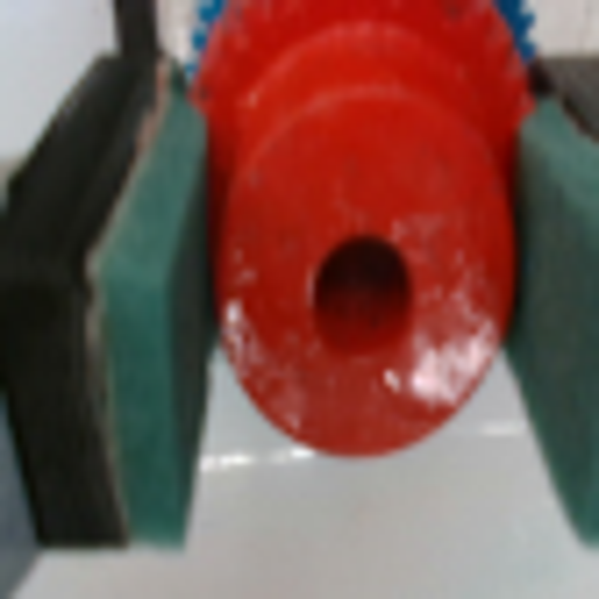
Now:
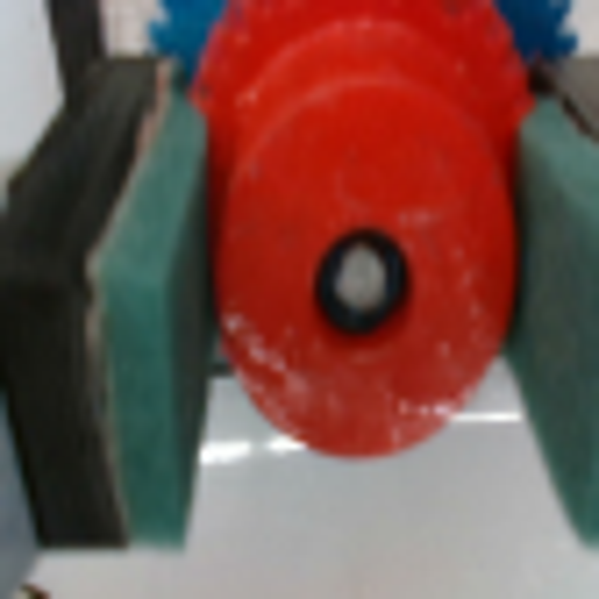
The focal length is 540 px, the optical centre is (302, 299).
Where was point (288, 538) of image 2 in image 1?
[289, 545]
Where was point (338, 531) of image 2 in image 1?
[339, 537]
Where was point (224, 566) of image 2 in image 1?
[224, 574]
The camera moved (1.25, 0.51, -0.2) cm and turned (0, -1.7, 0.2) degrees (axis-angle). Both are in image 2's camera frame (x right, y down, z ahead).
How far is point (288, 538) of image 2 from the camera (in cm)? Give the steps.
Match in image 1: (289, 545)
Lens distortion: too large to triangulate
Estimated depth ≈ 38.3 cm
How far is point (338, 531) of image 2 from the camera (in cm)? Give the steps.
Match in image 1: (339, 537)
Lens distortion: too large to triangulate
Estimated depth ≈ 38.1 cm
